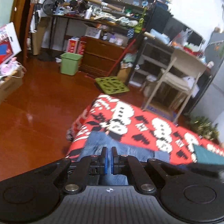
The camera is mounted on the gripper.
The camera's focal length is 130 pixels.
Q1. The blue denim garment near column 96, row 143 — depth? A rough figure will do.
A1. Roughly 20 cm from the viewpoint.

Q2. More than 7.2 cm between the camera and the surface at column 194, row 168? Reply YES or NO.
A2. YES

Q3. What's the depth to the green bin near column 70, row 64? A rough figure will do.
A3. Estimated at 140 cm.

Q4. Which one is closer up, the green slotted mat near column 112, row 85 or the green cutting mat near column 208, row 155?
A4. The green cutting mat is nearer.

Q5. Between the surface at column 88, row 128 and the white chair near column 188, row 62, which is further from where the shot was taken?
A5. I think the white chair near column 188, row 62.

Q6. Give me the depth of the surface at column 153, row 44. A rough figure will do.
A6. It's about 147 cm away.

